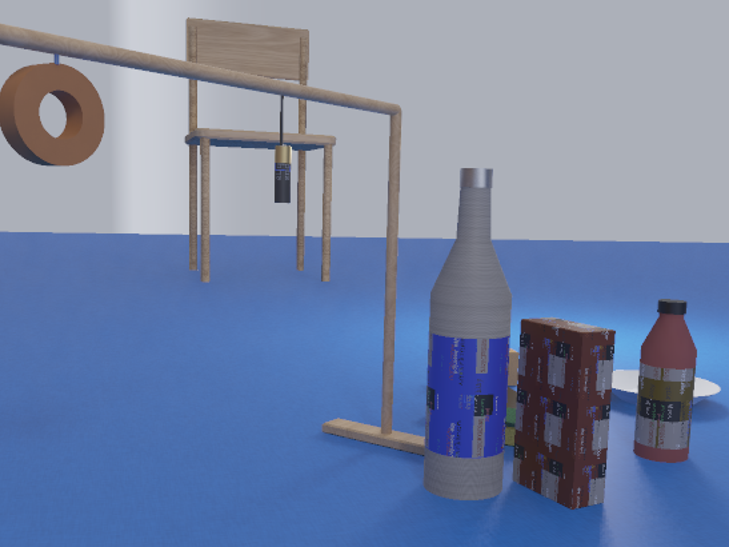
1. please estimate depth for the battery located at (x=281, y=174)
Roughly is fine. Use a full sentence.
The battery located at (x=281, y=174) is at a depth of 731 mm.
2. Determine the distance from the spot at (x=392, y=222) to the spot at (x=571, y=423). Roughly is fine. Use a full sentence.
The estimated distance from the spot at (x=571, y=423) to the spot at (x=392, y=222) is 293 mm.
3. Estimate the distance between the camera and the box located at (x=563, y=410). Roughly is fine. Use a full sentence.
Measured from the camera, the box located at (x=563, y=410) is 724 mm away.
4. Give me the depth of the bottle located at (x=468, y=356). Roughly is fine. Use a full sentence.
Relative to the camera, the bottle located at (x=468, y=356) sits at a depth of 724 mm.
